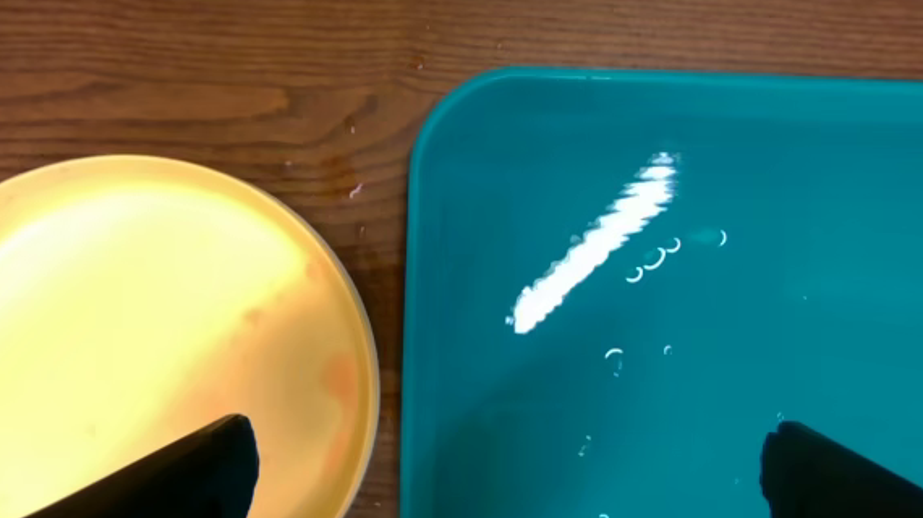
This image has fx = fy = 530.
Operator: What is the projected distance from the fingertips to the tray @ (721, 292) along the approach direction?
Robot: Around 13.9 centimeters
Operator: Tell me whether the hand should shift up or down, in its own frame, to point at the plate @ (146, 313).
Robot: Down
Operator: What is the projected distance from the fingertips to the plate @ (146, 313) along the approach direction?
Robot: Around 11.7 centimeters
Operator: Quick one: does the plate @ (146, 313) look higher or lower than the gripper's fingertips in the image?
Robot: Higher
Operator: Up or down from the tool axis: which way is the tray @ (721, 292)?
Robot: Down
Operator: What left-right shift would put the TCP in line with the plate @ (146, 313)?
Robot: Left: 15.5 centimeters
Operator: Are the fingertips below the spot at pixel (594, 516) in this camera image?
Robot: No
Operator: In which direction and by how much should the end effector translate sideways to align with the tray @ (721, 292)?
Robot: Right: 9.6 centimeters
